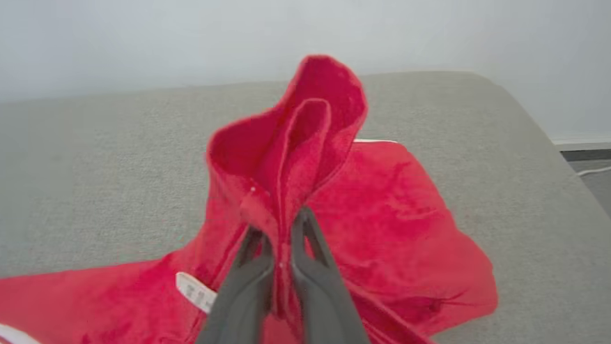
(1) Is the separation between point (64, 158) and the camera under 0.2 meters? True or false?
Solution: False
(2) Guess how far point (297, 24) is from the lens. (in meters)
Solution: 0.542 meters
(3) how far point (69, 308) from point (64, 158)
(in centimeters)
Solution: 17.7 centimeters
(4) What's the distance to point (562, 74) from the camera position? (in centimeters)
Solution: 62.7 centimeters
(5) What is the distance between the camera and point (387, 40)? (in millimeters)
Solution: 570 millimeters
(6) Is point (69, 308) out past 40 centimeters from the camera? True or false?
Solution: False
